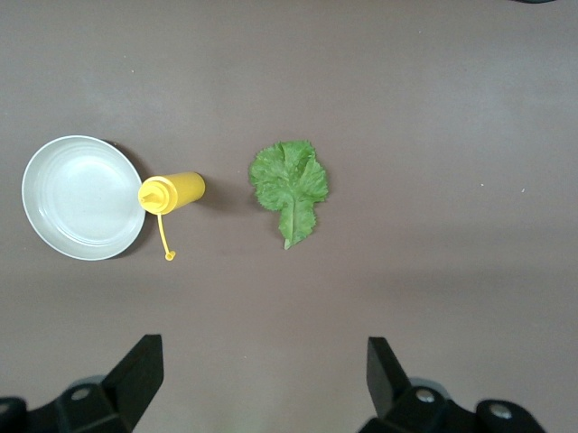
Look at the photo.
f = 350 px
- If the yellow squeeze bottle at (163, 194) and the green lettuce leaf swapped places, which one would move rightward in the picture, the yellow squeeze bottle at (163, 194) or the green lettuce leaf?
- the yellow squeeze bottle
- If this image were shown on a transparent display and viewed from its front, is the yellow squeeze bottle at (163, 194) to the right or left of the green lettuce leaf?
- left
